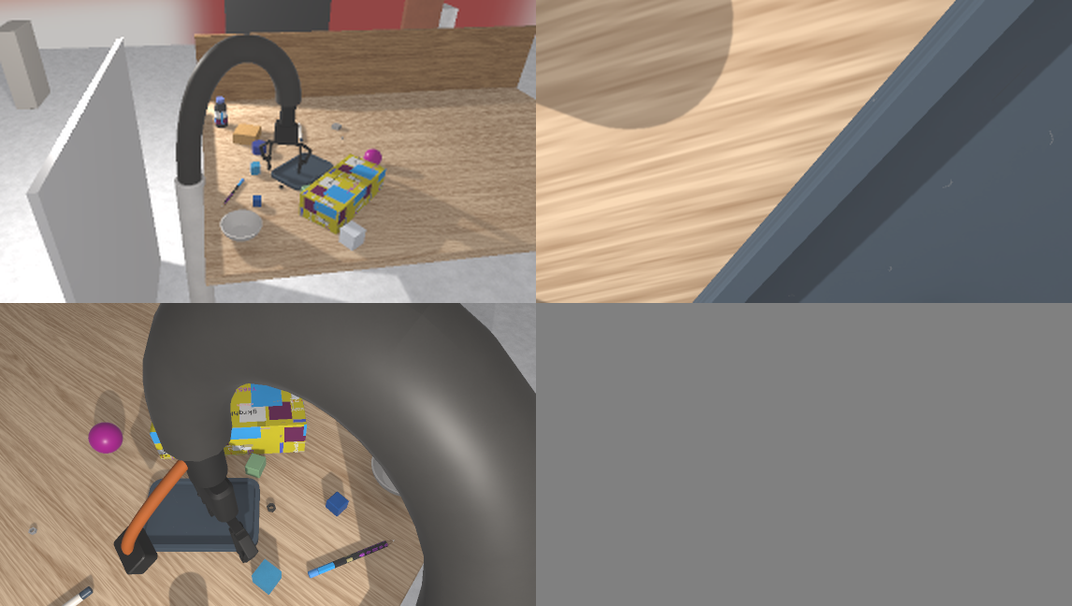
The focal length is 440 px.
Estimate the true distance between the tray at (1045, 186) and the surface at (681, 272). [m] Answer in a sentence.
The estimated distance from the surface at (681, 272) to the tray at (1045, 186) is 0.099 meters.
How far is the surface at (1053, 180) to the surface at (952, 126) in m? Answer in a sentence.
The Euclidean distance from the surface at (1053, 180) to the surface at (952, 126) measures 0.031 meters.
How far does the tray at (1045, 186) lie from the point of view of this shot in m? Answer in a sentence.
The tray at (1045, 186) has a depth from the camera of 0.112 meters.
Could you check if the surface at (952, 126) is closer to the camera than 0.04 meters?
Nope.
